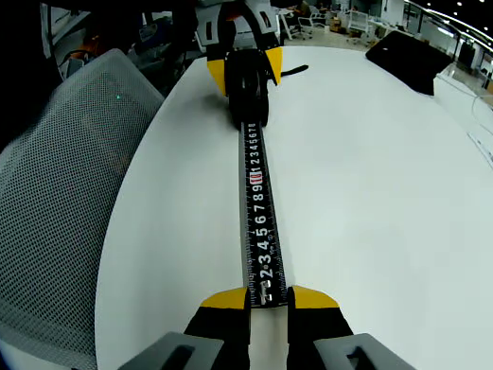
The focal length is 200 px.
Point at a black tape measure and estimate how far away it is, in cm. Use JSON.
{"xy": [266, 282], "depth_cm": 11.6}
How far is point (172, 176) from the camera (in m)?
0.190
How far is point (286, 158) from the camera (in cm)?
19.5
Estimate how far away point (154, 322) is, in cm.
10.9
